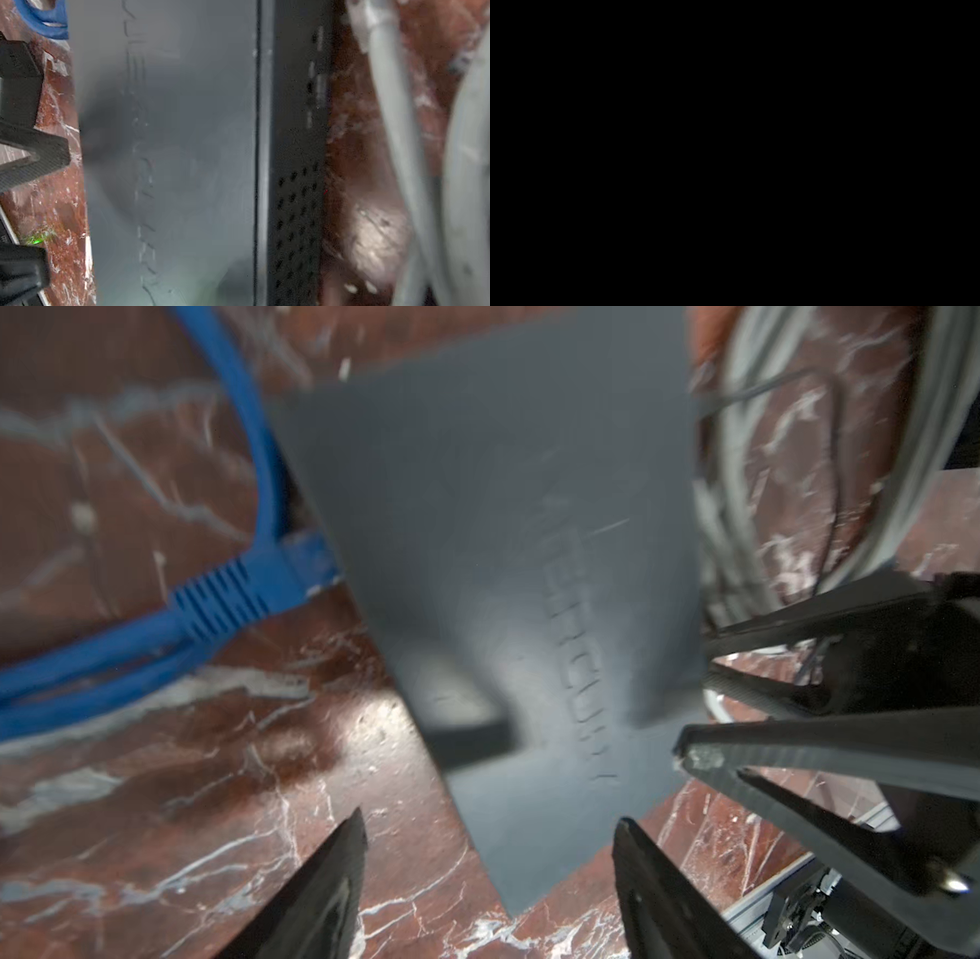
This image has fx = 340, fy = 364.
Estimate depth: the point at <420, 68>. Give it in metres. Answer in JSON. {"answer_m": 0.08}
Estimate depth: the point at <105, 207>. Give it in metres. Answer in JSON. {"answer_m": 0.13}
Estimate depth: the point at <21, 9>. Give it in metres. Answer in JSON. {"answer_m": 0.18}
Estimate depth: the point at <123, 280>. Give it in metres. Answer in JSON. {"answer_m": 0.13}
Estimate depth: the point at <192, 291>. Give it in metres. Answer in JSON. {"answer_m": 0.10}
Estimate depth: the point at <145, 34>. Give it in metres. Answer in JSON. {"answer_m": 0.09}
